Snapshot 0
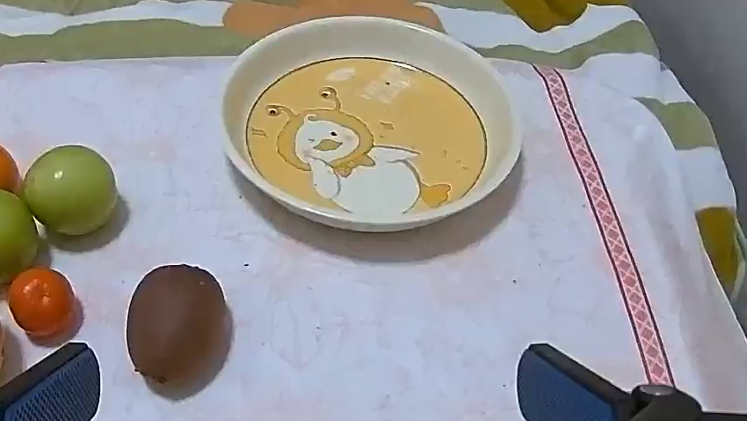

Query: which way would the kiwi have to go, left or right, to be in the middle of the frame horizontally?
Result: Right
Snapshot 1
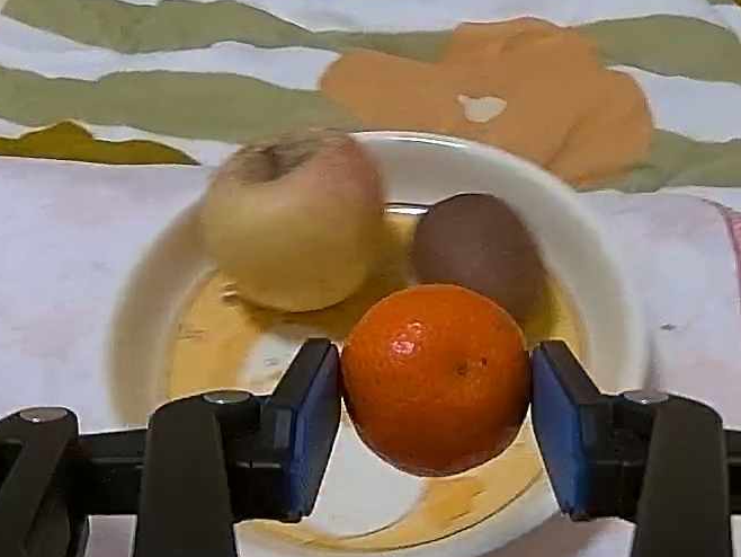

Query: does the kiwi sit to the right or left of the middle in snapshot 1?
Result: Right
